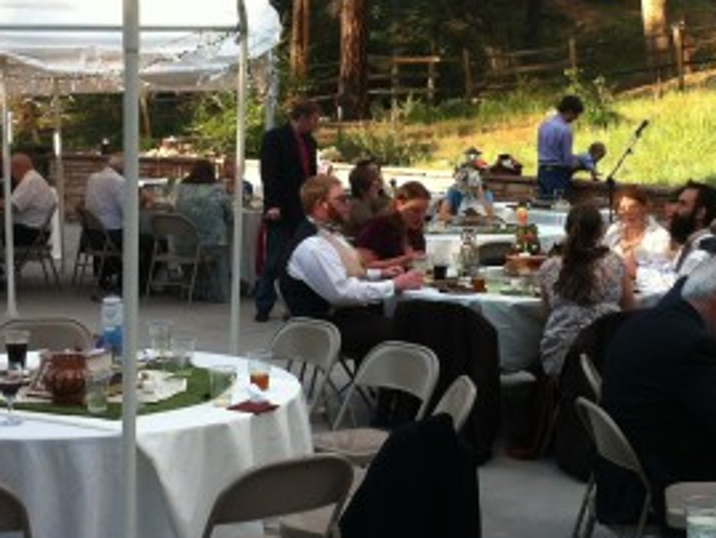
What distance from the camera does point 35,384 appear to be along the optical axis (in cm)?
561

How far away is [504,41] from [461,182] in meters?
24.0

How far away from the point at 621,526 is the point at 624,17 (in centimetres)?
3483

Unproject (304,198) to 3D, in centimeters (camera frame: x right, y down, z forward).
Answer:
(-32, -43, 907)

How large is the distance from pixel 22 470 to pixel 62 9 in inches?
137

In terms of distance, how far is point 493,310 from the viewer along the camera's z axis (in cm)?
811

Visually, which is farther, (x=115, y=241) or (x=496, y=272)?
(x=115, y=241)

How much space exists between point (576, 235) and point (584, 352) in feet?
1.96

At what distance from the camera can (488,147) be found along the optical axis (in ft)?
87.1

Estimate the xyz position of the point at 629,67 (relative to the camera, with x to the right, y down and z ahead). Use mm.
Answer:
(6213, -4602, 33508)

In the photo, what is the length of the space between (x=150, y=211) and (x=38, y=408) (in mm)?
8841

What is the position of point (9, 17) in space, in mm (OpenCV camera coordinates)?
(-1777, -1288, 7708)

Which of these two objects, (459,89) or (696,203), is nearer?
(696,203)

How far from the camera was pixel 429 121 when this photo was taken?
2988 centimetres

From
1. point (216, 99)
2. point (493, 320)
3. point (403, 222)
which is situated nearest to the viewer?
point (493, 320)

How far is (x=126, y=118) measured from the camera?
3.98 meters

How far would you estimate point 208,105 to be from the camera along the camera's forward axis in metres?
28.8

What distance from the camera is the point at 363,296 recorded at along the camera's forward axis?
8268mm

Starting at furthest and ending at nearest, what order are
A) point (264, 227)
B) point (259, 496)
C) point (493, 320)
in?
point (264, 227), point (493, 320), point (259, 496)

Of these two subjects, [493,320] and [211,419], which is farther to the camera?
[493,320]

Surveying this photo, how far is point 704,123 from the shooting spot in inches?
938

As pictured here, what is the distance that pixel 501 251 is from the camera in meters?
10.7

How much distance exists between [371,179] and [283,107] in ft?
60.6
